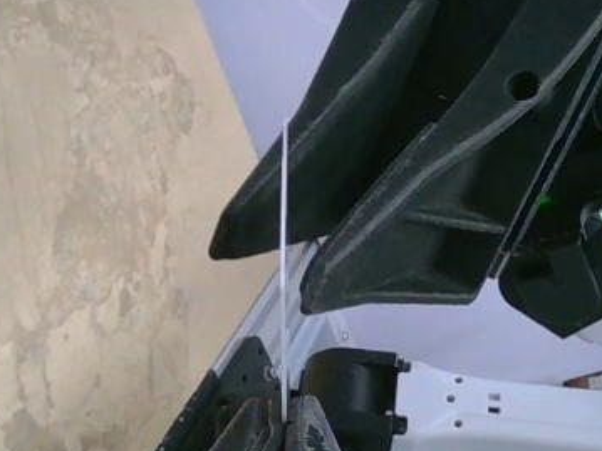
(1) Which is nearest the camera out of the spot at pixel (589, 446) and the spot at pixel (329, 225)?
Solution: spot at pixel (329, 225)
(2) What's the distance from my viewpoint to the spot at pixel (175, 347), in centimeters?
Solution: 53.7
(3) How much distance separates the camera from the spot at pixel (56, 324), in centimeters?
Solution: 43.3
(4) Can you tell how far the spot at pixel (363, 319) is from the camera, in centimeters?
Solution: 82.3
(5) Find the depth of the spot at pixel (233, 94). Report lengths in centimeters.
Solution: 71.3
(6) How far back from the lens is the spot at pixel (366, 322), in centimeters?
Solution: 82.4
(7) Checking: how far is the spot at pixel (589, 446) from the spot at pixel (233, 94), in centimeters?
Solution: 45.3
